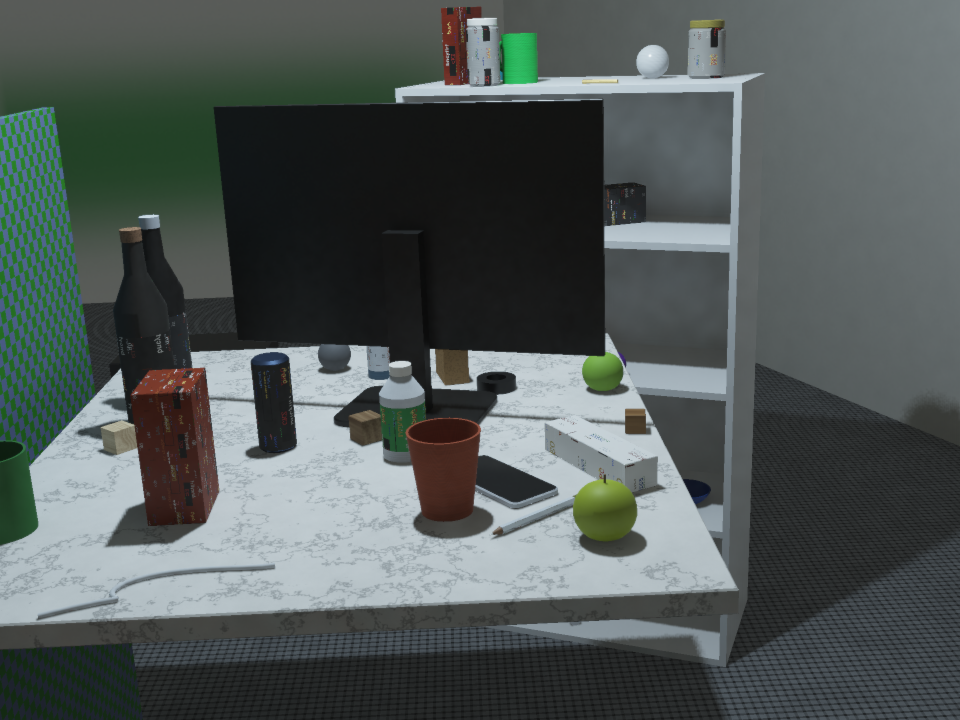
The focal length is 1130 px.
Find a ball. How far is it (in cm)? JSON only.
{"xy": [334, 356], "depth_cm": 190.4}
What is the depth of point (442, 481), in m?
1.316
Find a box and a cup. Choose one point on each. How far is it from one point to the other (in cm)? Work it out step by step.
Box: at (601, 453), depth ~ 142.2 cm
Cup: at (445, 466), depth ~ 130.7 cm
Gap in the image plane ~ 19.3 cm
Depth gap = 142.2 - 130.7 = 11.5 cm
Straight-line distance = sqrt(gap in the image plane**2 + depth gap**2) = sqrt(19.3**2 + 11.5**2) = 22.5 cm
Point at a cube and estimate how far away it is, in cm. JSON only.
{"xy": [635, 421], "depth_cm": 158.4}
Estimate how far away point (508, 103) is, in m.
1.538
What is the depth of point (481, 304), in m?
1.634
